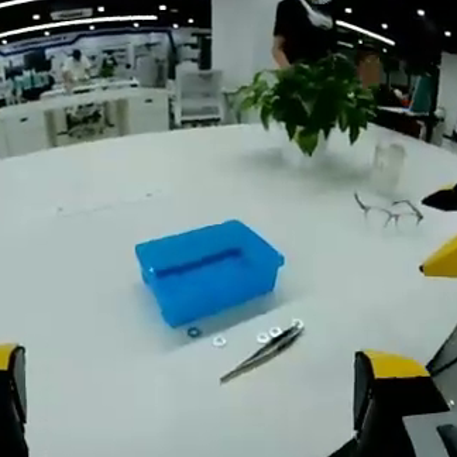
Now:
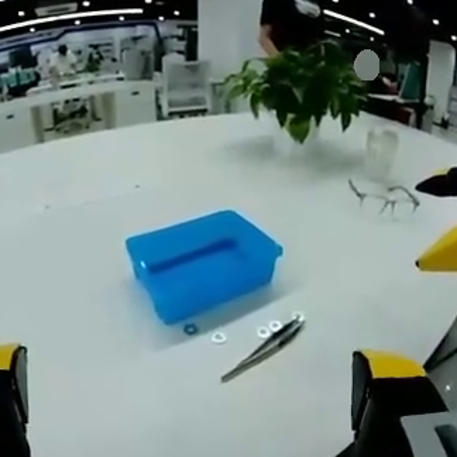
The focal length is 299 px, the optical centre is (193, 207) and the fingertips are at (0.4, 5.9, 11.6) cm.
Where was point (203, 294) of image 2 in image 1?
[208, 299]
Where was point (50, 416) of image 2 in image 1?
[54, 412]
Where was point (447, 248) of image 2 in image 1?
[451, 255]
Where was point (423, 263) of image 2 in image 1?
[427, 268]
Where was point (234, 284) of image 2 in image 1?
[238, 291]
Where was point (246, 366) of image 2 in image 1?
[244, 368]
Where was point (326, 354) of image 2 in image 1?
[324, 360]
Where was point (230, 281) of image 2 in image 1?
[234, 288]
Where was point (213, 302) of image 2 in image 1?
[217, 308]
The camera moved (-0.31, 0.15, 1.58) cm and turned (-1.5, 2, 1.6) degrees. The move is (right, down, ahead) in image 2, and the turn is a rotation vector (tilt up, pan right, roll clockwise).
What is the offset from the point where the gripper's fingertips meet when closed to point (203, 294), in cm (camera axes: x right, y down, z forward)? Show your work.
Same point in image 1: (208, 299)
Lens distortion: small
Corrected for the turn = (208, 299) rotated by (1.5, -2, -1.6) degrees = (200, 290)
Parallax in y = 290 − 294 = -4 px, too small to triangulate
Estimated depth ≈ 32.0 cm
Right of the camera ≈ 1.1 cm
Down from the camera ≈ 9.6 cm
Offset = (right, down, depth) − fingertips = (1.1, 9.6, 32.0) − (0.4, 5.9, 11.6) = (0.7, 3.7, 20.4) cm
If I closed now, would that point be between the fingertips? no
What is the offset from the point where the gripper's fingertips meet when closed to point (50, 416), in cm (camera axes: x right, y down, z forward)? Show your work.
Same point in image 1: (54, 412)
Lens distortion: too large to triangulate
Estimated depth ≈ 20.8 cm
Right of the camera ≈ -13.7 cm
Down from the camera ≈ 20.0 cm
Offset = (right, down, depth) − fingertips = (-13.7, 20.0, 20.8) − (0.4, 5.9, 11.6) = (-14.1, 14.1, 9.2) cm
If I closed now, would that point be between the fingertips? no
